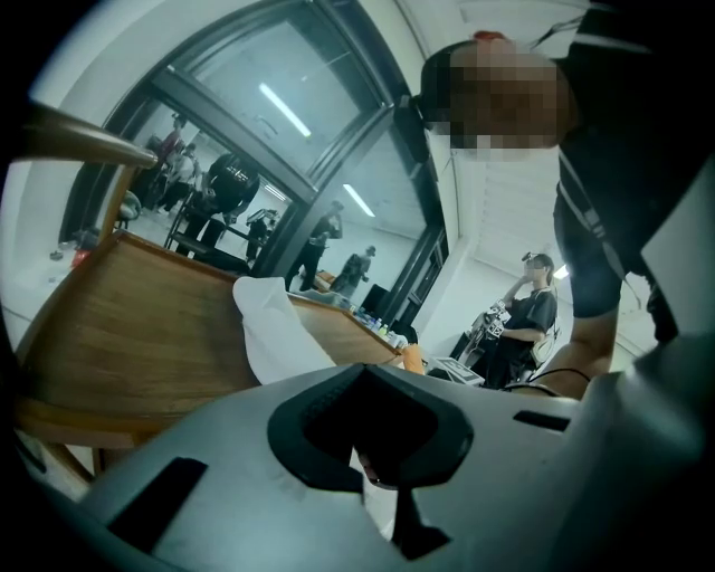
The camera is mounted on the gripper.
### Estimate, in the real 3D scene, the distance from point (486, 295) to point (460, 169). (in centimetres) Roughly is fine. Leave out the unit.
264

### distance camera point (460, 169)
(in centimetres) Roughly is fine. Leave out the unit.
161

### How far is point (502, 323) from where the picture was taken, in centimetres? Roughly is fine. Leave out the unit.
93

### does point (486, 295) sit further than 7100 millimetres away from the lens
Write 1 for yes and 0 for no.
0

